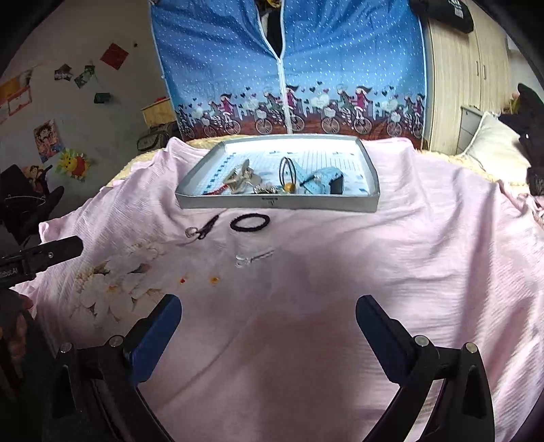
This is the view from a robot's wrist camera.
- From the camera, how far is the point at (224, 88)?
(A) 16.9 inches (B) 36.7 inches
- B
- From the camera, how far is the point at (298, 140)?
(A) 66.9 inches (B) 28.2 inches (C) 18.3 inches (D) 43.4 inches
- C
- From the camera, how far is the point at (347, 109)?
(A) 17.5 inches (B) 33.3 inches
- B
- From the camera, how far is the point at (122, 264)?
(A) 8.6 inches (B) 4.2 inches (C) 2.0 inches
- A
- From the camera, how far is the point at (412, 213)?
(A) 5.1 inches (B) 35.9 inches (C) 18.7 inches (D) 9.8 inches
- D
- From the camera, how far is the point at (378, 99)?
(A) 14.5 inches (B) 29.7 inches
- B
